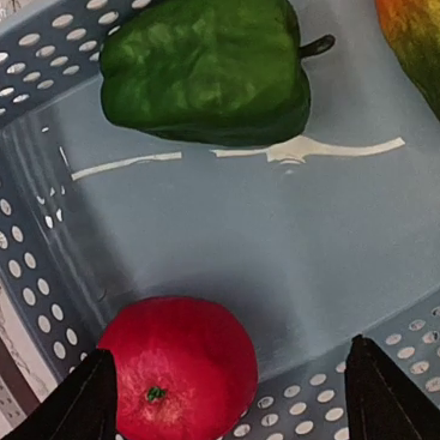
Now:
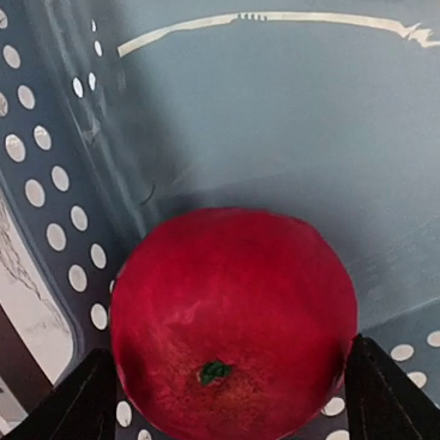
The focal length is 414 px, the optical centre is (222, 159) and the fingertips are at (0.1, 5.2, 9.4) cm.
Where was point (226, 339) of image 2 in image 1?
[159, 373]
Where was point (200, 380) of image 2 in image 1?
[147, 399]
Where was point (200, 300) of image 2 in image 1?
[144, 351]
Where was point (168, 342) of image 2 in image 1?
[127, 376]
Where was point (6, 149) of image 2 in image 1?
[10, 270]
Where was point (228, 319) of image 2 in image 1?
[160, 361]
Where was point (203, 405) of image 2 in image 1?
[151, 416]
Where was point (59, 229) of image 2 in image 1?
[45, 319]
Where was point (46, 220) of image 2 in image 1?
[37, 313]
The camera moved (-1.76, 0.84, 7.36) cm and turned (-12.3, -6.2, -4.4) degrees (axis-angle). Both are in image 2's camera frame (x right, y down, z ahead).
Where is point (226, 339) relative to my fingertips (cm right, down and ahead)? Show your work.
Same point in image 1: (159, 373)
Lens distortion: too large to triangulate
Estimated depth ≈ 8.8 cm
Right of the camera ≈ 0.1 cm
Down from the camera ≈ 4.1 cm
From the fingertips = (right, down, depth) - fingertips = (0.1, 4.1, 8.8) - (0.1, 5.2, 9.4) = (0.0, -1.1, -0.6) cm
If I closed now, would that point be between the fingertips? maybe
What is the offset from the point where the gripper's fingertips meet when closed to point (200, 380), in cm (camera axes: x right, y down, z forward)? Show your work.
Same point in image 1: (147, 399)
Lens distortion: too large to triangulate
Estimated depth ≈ 8.9 cm
Right of the camera ≈ -0.5 cm
Down from the camera ≈ 5.3 cm
From the fingertips = (right, down, depth) - fingertips = (-0.5, 5.3, 8.9) - (0.1, 5.2, 9.4) = (-0.6, 0.1, -0.5) cm
If I closed now, would that point be between the fingertips? yes
